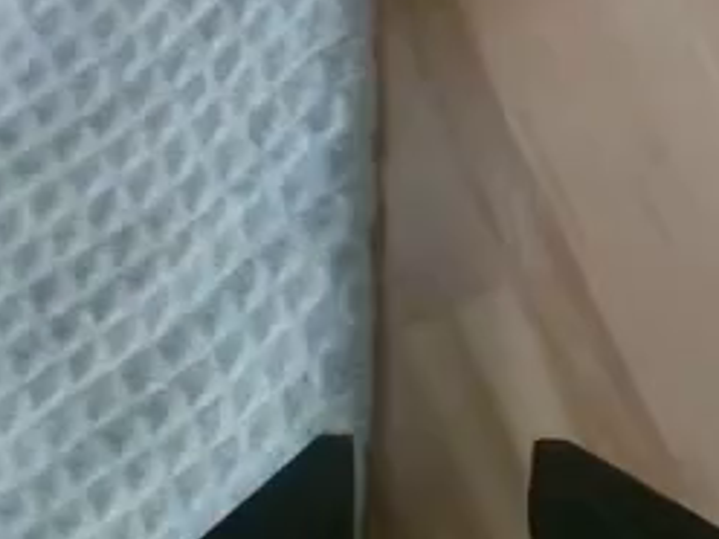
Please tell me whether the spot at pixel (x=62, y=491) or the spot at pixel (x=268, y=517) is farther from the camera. spot at pixel (x=62, y=491)
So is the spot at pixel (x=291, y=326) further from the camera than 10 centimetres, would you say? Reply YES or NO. YES.
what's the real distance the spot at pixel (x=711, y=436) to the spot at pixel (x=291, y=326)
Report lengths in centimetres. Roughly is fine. 7
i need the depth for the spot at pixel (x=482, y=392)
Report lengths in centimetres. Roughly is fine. 15
